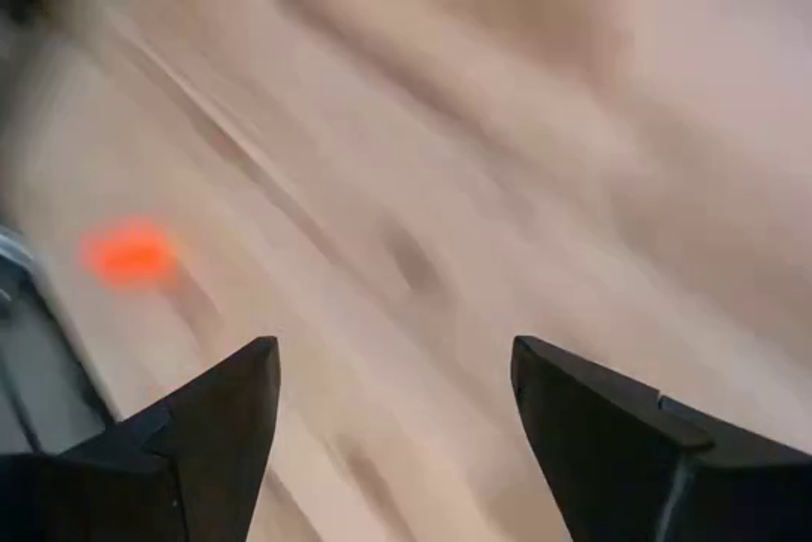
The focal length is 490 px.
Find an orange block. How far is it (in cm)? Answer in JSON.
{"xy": [130, 252], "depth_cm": 39.0}
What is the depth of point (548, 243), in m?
0.23
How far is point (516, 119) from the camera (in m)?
0.24
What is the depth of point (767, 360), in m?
0.19
